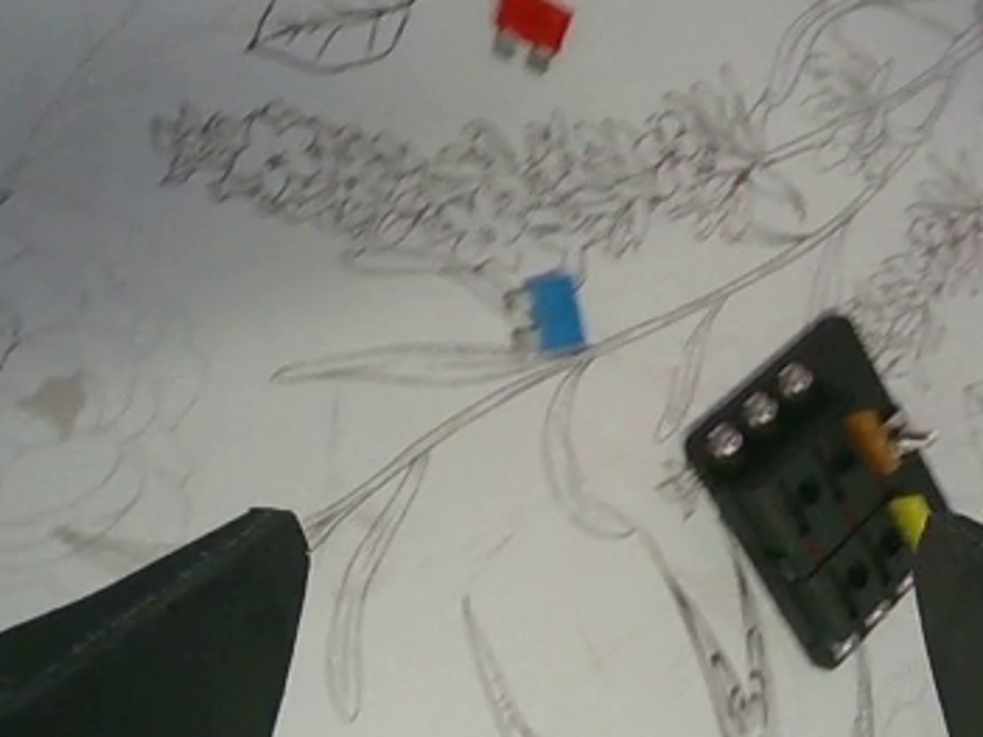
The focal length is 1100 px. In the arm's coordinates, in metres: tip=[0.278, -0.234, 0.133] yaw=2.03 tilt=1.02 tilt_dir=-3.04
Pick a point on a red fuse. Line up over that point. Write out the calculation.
Red fuse: at (527, 21)
Where the gripper would land: (331, 498)
Offset right in the picture ≈ 0.047 m
Offset up in the picture ≈ 0.123 m
Picture right, in the arm's axes = (cos(yaw), sin(yaw)) = (cos(2.03), sin(2.03)) = (-0.443, 0.896)
Picture up, in the arm's axes = (-sin(yaw), cos(yaw)) = (-0.896, -0.443)
Move = offset right × picture right + offset up × picture up = 0.047 × (-0.443, 0.896) + 0.123 × (-0.896, -0.443) = (-0.131, -0.012) m
Goal = tip + move = (0.278, -0.234) + (-0.131, -0.012) = (0.147, -0.246) m
Distance to move = √((-0.131)² + (-0.012)²) = 0.132 m
Lined up to begin with (within 0.02 m)? 0.132 ≥ 0.02, so no
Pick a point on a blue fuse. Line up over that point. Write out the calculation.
Blue fuse: at (553, 329)
Where the gripper would land: (331, 498)
Offset right in the picture ≈ 0.056 m
Offset up in the picture ≈ 0.044 m
Picture right, in the arm's axes = (cos(yaw), sin(yaw)) = (cos(2.03), sin(2.03)) = (-0.443, 0.896)
Picture up, in the arm's axes = (-sin(yaw), cos(yaw)) = (-0.896, -0.443)
Move = offset right × picture right + offset up × picture up = 0.056 × (-0.443, 0.896) + 0.044 × (-0.896, -0.443) = (-0.064, 0.031) m
Goal = tip + move = (0.278, -0.234) + (-0.064, 0.031) = (0.214, -0.203) m
Distance to move = √((-0.064)² + 0.031²) = 0.071 m
Lined up to begin with (within 0.02 m)? 0.071 ≥ 0.02, so no
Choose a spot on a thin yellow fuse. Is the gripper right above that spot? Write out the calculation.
Thin yellow fuse: at (903, 508)
Where the gripper would land: (331, 498)
Offset right in the picture ≈ 0.160 m
Offset up in the picture ≈ -0.004 m
Picture right, in the arm's axes = (cos(yaw), sin(yaw)) = (cos(2.03), sin(2.03)) = (-0.443, 0.896)
Picture up, in the arm's axes = (-sin(yaw), cos(yaw)) = (-0.896, -0.443)
Move = offset right × picture right + offset up × picture up = 0.160 × (-0.443, 0.896) + (-0.004) × (-0.896, -0.443) = (-0.067, 0.145) m
Goal = tip + move = (0.278, -0.234) + (-0.067, 0.145) = (0.211, -0.089) m
Distance to move = √((-0.067)² + 0.145²) = 0.160 m
Lined up (within 0.02 m)? 0.160 ≥ 0.02, so no
